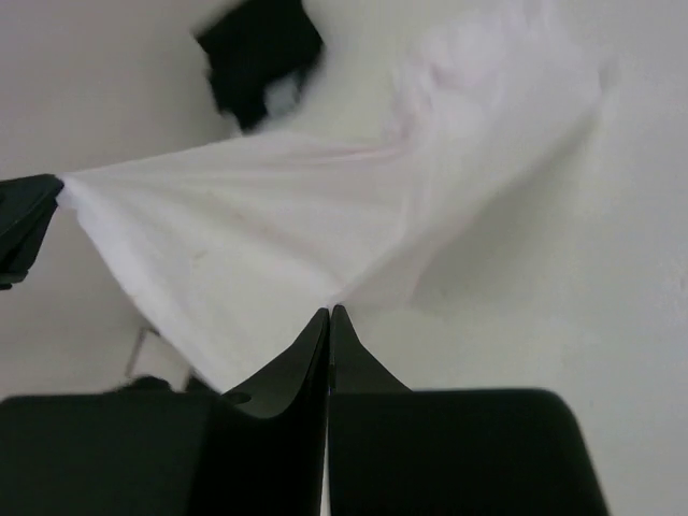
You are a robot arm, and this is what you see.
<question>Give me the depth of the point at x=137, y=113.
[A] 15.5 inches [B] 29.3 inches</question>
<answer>[B]</answer>
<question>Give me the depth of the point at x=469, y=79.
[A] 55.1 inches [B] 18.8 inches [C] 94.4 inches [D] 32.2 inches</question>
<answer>[B]</answer>
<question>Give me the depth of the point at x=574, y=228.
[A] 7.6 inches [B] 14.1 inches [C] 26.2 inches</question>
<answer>[B]</answer>
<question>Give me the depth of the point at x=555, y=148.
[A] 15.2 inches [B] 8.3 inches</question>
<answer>[A]</answer>
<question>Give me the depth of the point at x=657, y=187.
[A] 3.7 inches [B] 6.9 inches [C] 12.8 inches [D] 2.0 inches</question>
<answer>[C]</answer>
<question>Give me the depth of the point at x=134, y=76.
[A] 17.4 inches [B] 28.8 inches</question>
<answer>[B]</answer>
